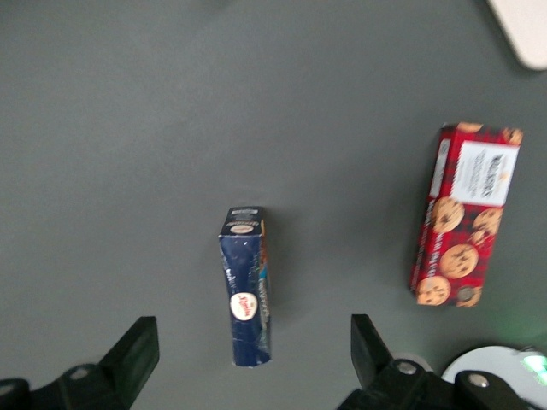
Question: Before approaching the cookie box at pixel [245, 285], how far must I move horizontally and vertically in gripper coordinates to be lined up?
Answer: Go 1.7 centimeters to the left and 4.9 centimeters down.

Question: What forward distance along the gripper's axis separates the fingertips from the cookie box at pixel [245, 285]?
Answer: Still 15.7 centimeters.

